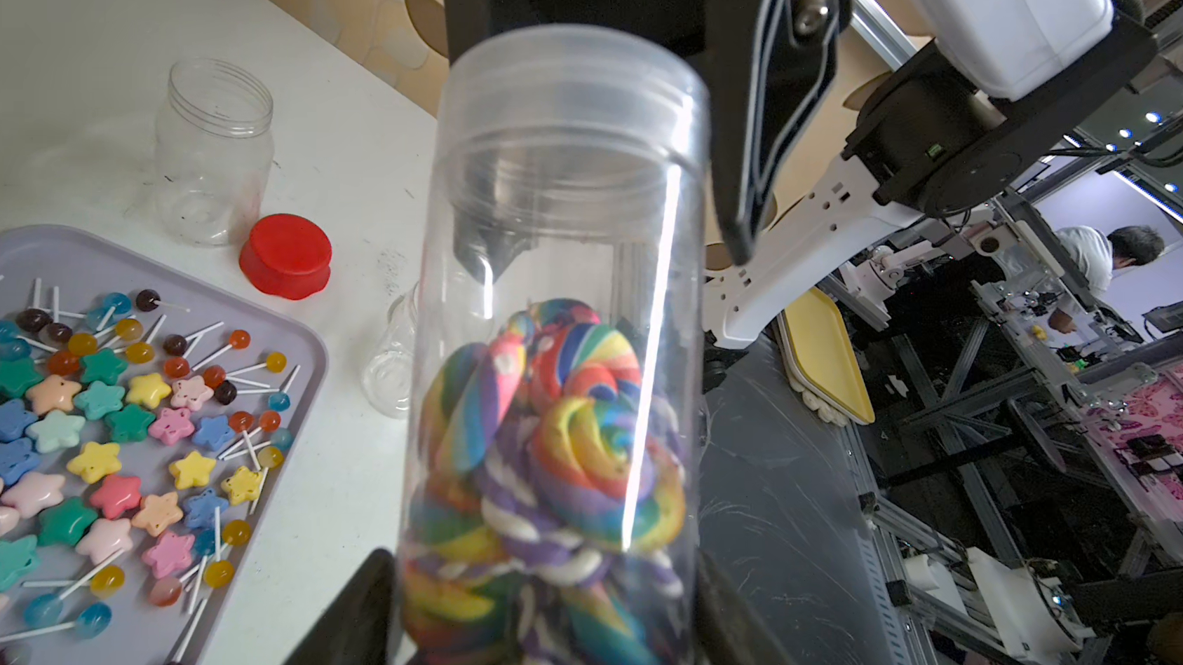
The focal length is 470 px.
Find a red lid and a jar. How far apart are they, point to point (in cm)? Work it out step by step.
Red lid: pixel (285, 254), depth: about 40.3 cm
Jar: pixel (215, 143), depth: about 32.7 cm
Difference in the image plane: about 6.5 cm
Depth difference = 40.3 - 32.7 = 7.6 cm
Total distance = sqrt(difference in the image plane^2 + depth difference^2) = sqrt(6.5^2 + 7.6^2) = 10.0 cm
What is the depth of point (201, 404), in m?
0.326
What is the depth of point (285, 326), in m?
0.393
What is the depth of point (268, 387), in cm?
36.2
